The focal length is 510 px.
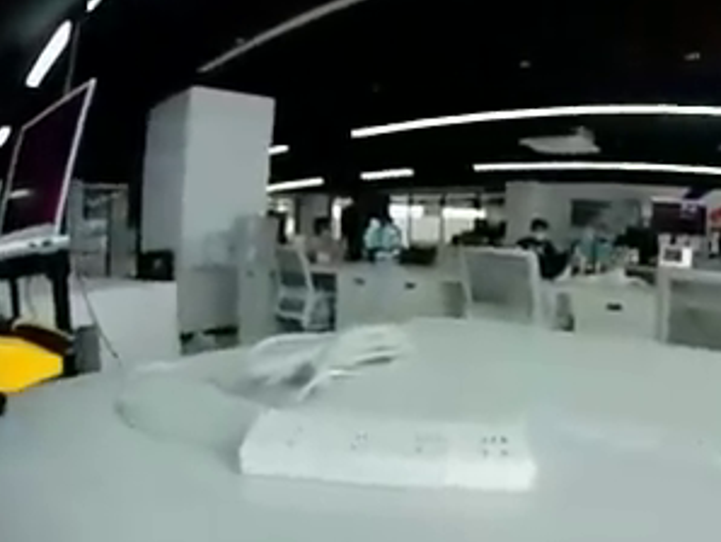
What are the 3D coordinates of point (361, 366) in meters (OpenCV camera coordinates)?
(0.001, 0.115, 0.613)

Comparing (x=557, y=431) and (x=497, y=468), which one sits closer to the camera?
(x=497, y=468)

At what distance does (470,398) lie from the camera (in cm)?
48.9

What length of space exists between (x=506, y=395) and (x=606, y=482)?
205 millimetres

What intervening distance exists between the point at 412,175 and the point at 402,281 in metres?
2.194

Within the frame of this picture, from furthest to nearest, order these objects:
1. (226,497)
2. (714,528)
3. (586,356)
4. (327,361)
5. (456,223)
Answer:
1. (456,223)
2. (586,356)
3. (327,361)
4. (226,497)
5. (714,528)

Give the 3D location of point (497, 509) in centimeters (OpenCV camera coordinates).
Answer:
(7.8, 14.0, 26.9)

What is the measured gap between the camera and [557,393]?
0.490m

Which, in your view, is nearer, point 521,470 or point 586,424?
point 521,470

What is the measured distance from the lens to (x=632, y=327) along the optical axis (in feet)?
6.522

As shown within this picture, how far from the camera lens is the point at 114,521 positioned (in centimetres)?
26.1

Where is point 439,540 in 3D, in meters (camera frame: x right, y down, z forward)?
(0.038, 0.142, 0.241)

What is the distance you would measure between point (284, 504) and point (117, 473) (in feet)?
0.468

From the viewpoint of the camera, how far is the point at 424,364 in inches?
25.16

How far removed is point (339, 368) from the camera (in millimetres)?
568

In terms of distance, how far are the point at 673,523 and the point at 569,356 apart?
1.500ft

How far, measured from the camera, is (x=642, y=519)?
0.776 feet

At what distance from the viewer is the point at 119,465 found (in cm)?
34.0

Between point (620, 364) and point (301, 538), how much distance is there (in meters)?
0.522

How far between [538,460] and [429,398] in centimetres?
17.7

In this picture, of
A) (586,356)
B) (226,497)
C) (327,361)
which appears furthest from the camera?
(586,356)

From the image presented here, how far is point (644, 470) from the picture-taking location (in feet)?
0.970

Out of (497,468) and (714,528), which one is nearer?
(714,528)
